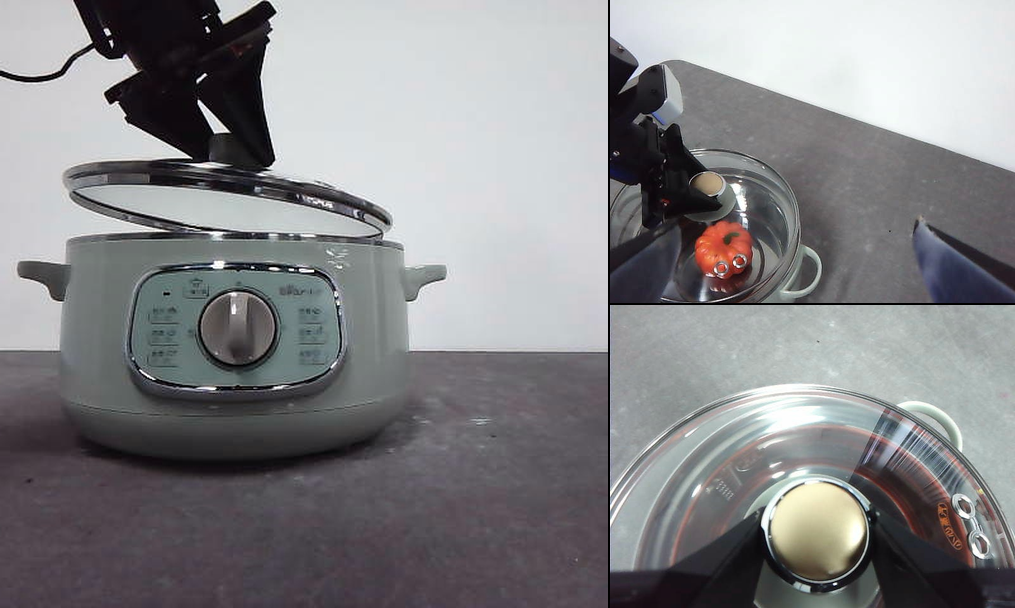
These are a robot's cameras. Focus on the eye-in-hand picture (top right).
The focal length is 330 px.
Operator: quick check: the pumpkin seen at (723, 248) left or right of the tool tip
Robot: Left, I think.
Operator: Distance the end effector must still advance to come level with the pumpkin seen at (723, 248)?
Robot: 263 mm.
